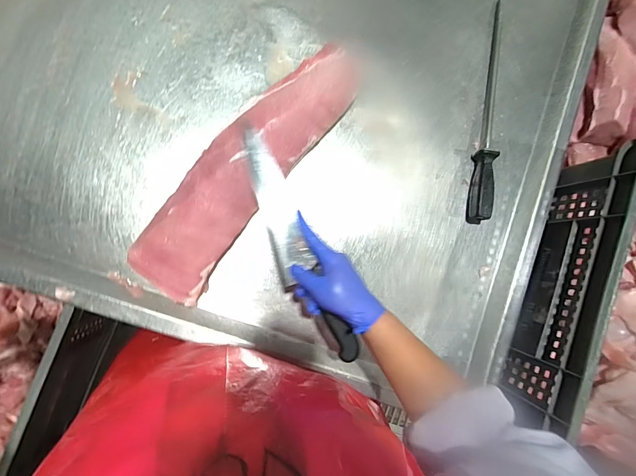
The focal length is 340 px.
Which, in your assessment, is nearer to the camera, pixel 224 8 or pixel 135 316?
pixel 135 316

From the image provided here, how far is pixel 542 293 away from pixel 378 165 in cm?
35.5

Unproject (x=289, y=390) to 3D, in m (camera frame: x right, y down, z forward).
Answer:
(-0.029, 0.152, 0.345)

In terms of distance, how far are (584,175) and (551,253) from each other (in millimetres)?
140

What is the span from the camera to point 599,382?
0.573 meters

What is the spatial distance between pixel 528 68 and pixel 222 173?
59.6 centimetres

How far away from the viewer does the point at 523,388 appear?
0.569 metres

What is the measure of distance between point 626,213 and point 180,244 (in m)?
0.631

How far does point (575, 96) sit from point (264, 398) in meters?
0.724

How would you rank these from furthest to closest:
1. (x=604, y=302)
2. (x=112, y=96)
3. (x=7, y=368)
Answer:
(x=7, y=368)
(x=112, y=96)
(x=604, y=302)

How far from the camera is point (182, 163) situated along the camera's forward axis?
54.9 cm

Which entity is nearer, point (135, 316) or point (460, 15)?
point (135, 316)

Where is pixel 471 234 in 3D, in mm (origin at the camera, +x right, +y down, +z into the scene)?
(273, -7, 620)

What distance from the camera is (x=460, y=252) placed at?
61.8 cm

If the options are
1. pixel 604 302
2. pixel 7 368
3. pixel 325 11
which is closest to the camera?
pixel 604 302

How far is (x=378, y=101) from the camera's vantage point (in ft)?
1.971

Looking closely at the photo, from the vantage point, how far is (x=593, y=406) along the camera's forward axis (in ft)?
1.993

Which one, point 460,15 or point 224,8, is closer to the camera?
point 224,8

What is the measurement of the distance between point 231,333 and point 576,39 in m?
0.808

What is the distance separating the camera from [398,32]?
610 millimetres

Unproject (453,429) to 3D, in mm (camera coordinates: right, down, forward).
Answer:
(143, 203, 371)

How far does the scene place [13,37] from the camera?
20.36 inches

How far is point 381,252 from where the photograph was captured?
0.596 metres
